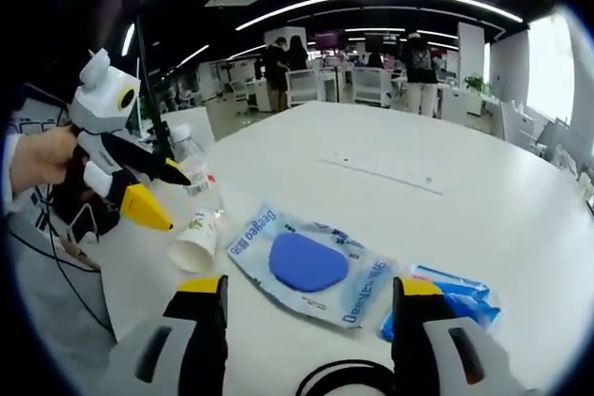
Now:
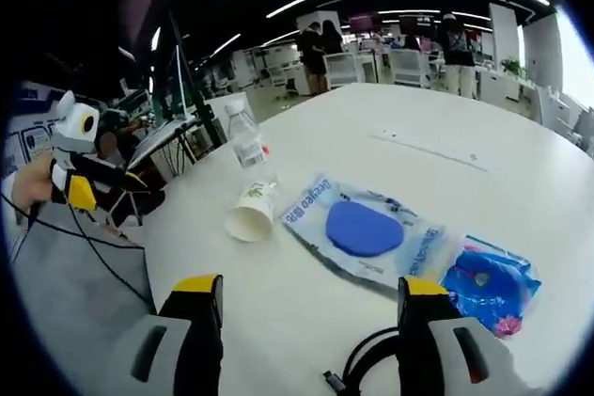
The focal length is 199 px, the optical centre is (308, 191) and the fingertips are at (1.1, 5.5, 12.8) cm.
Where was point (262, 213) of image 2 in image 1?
[201, 247]
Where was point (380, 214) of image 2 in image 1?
[324, 247]
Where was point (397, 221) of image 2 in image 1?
[342, 254]
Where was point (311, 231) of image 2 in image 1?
[254, 265]
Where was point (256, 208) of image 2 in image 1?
[194, 241]
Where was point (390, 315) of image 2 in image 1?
[336, 350]
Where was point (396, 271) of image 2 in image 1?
[339, 307]
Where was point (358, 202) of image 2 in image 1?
[303, 234]
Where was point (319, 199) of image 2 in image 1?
[263, 231]
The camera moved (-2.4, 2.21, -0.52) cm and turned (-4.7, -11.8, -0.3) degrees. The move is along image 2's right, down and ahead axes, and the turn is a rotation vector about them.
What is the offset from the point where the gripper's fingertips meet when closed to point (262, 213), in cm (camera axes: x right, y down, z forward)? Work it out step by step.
Same point in image 1: (201, 247)
Lens distortion: too large to triangulate
Depth by eye ≈ 25.7 cm
Right of the camera ≈ -6.1 cm
Down from the camera ≈ 2.9 cm
Offset = (right, down, depth) − fingertips = (-6.1, 2.9, 25.7) − (1.1, 5.5, 12.8) = (-7.2, -2.6, 12.9) cm
Would closing now pinch that exact spot? no
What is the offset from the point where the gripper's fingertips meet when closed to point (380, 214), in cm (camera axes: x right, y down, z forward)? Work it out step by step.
Same point in image 1: (324, 247)
Lens distortion: small
With the camera's turn undone = (324, 247) rotated by (4.7, 11.8, 0.3) degrees = (366, 232)
Disparity in y = 232 − 214 = 18 px
Pixels from centre = 232 − 191 = 41 px
Depth = (focal length × move down − pixels from centre × move ahead) / disparity = (199 × 2.21 − 41 × (-0.52)) / 18 = (439.79 − (-21.32)) / 18 = 461.11 / 18 = 25.6 cm
Right of the camera ≈ 9.7 cm
Down from the camera ≈ 3.1 cm
Offset = (right, down, depth) − fingertips = (9.7, 3.1, 25.6) − (1.1, 5.5, 12.8) = (8.6, -2.4, 12.8) cm
Would closing now pinch that exact spot? no
